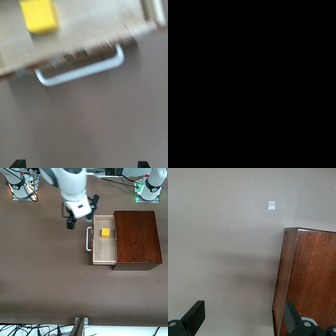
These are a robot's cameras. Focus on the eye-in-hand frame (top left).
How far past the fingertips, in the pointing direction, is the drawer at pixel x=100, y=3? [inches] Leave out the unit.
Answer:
8.8
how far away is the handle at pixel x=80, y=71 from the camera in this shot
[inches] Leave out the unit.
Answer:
15.0
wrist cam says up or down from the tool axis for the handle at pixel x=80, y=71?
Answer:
up
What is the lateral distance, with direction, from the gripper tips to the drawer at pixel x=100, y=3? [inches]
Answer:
right: 0.8
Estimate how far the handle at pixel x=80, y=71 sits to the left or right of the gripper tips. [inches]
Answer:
left: 0.7
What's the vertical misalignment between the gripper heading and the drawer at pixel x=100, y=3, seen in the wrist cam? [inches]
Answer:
up: 8.4
